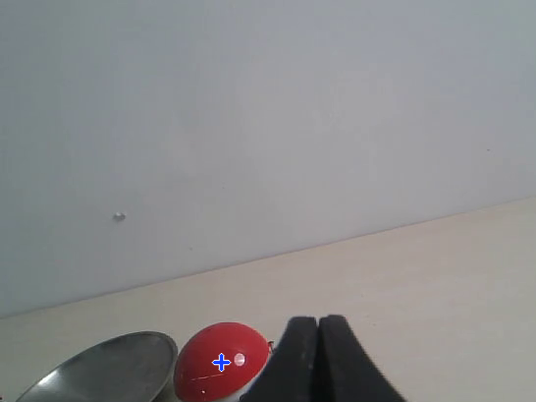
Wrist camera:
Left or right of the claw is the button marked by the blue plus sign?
Left.
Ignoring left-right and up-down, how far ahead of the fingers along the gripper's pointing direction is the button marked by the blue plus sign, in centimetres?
Approximately 25.7 cm.
